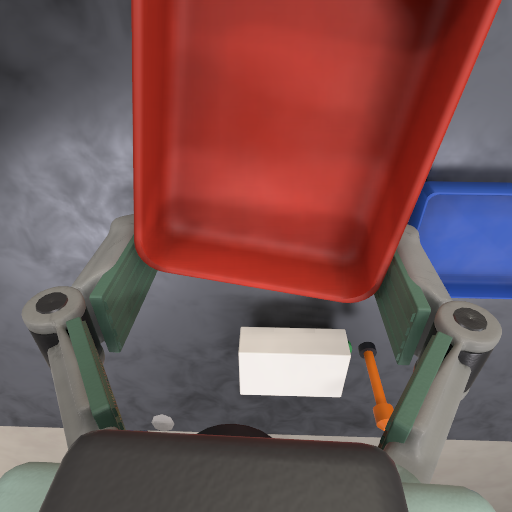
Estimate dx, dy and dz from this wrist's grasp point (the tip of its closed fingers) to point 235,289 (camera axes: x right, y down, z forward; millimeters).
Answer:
(-29, 45, 351)

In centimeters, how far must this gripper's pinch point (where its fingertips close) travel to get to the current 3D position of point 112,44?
29.0

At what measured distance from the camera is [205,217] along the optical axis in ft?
0.443

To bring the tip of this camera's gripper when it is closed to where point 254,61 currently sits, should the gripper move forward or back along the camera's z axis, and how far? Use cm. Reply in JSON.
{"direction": "back", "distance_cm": 2.8}

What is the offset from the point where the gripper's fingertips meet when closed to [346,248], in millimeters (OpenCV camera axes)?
(31, -2, 1)

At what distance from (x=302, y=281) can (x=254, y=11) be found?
3.19 inches

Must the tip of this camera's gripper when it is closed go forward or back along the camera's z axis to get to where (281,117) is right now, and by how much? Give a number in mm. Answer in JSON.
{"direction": "back", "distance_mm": 21}

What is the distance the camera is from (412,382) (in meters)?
0.080

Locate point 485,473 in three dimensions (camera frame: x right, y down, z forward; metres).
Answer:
(1.687, 1.599, 2.718)

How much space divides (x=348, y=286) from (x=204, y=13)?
0.306ft

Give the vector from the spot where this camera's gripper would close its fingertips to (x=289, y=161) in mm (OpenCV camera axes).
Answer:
(9, -31, -14)

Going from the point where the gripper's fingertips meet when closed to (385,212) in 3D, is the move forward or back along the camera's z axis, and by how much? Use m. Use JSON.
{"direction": "back", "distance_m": 0.018}

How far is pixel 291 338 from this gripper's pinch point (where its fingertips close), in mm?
361

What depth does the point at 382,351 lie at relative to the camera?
552 mm

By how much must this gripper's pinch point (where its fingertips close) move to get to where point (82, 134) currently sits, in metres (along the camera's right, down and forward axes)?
(-0.176, -0.121, 0.234)

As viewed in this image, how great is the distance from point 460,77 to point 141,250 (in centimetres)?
9.8

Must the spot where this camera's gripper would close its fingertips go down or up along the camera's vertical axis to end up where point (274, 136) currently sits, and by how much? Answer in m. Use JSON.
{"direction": "up", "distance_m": 0.038}

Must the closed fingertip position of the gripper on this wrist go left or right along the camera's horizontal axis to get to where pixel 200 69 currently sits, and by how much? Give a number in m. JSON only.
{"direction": "left", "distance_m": 0.019}

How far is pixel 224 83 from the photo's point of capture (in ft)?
0.366

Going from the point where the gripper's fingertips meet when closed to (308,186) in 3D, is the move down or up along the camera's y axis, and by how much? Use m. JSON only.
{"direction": "up", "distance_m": 0.023}
